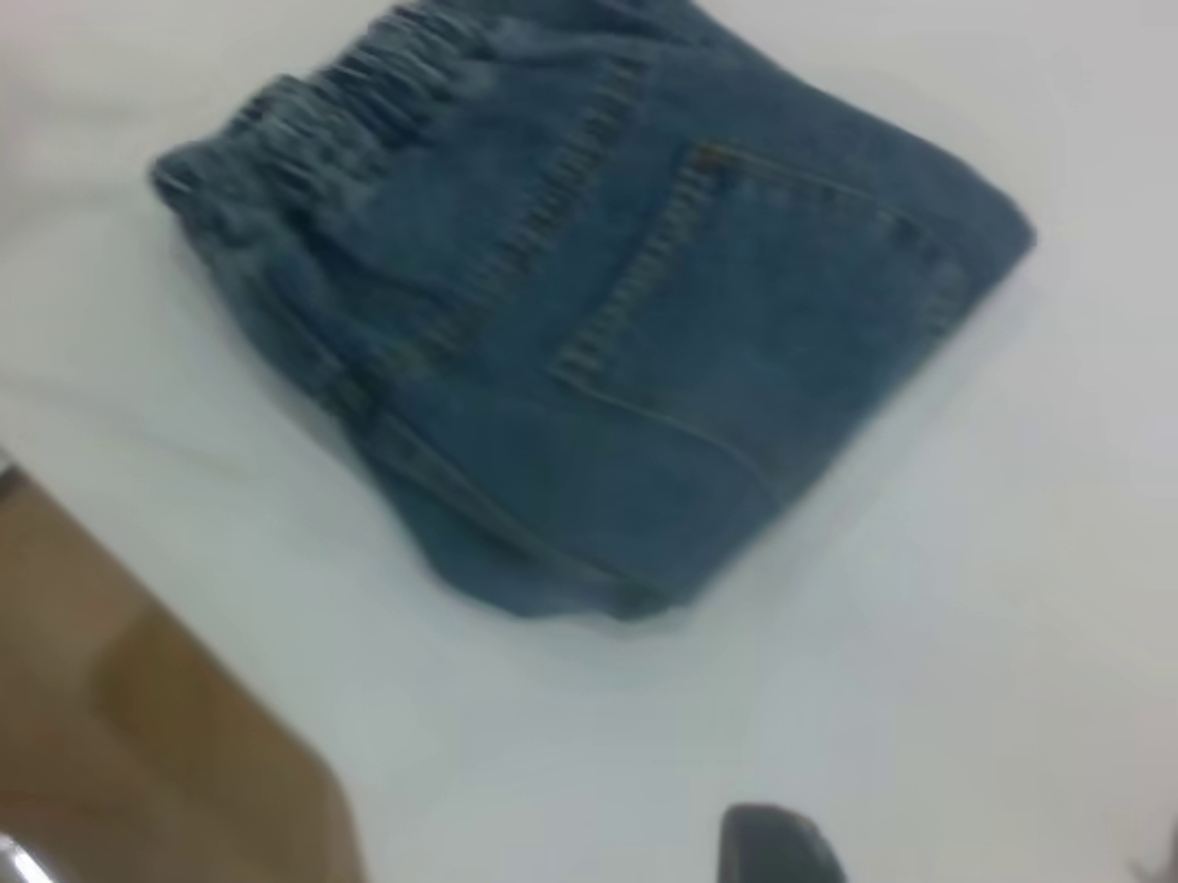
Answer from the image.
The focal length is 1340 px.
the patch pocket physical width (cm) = 10.8
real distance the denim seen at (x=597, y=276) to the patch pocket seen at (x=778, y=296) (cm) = 6.9
